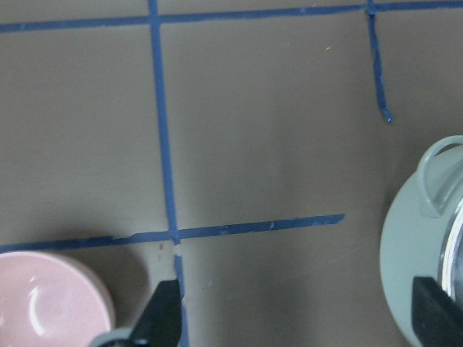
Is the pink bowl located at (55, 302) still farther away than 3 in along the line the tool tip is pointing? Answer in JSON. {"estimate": true}
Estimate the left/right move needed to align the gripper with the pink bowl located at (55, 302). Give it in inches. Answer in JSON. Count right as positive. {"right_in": -9}
